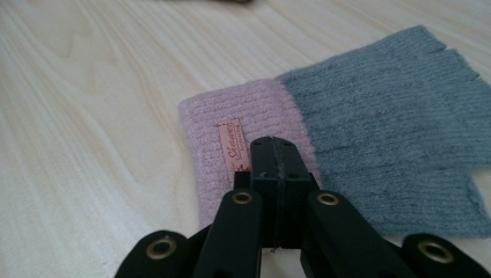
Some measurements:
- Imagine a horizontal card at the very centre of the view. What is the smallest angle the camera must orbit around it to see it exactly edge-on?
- 64°
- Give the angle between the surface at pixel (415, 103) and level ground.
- 5°
